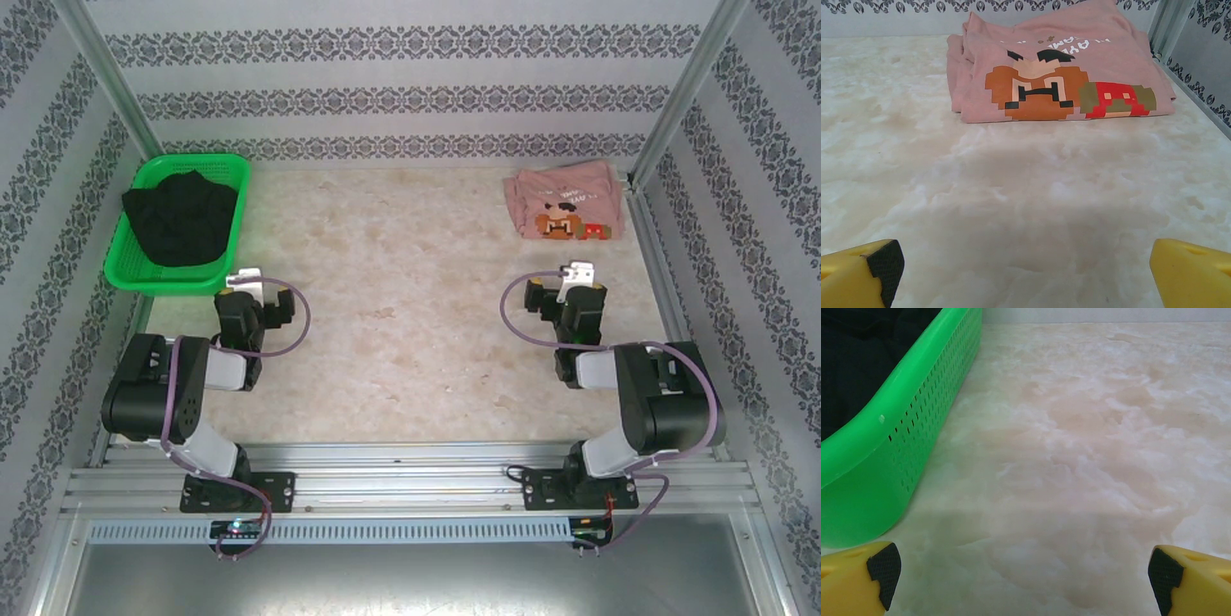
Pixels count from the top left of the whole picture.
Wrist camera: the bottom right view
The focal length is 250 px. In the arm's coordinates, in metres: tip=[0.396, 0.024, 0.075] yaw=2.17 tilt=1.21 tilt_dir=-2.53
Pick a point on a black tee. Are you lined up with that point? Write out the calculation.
Black tee: at (859, 359)
Where the gripper would land if it went straight down: (1024, 603)
Offset right in the image ≈ -0.136 m
Offset up in the image ≈ 0.163 m
Image right, in the arm's axes = (cos(yaw), sin(yaw)) = (cos(2.17), sin(2.17)) = (-0.564, 0.826)
Image up, in the arm's axes = (-sin(yaw), cos(yaw)) = (-0.826, -0.564)
Move = offset right * image right + offset up * image up = -0.136 * (-0.564, 0.826) + 0.163 * (-0.826, -0.564) = (-0.058, -0.204) m
Goal = tip + move = (0.396, 0.024) + (-0.058, -0.204) = (0.338, -0.180) m
Distance to move = sqrt((-0.058)^2 + (-0.204)^2) = 0.212 m
Lined up (within 0.02 m)? 0.212 >= 0.02, so no
